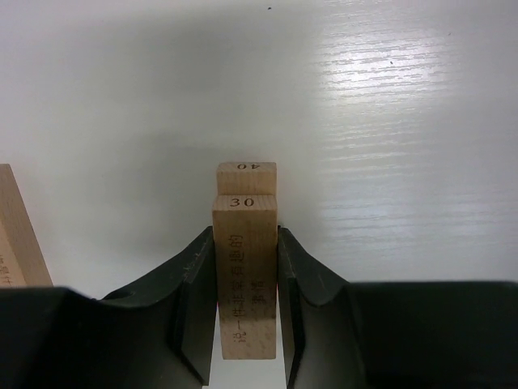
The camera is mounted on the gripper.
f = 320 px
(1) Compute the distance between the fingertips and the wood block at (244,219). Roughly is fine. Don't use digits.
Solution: thirty-one millimetres
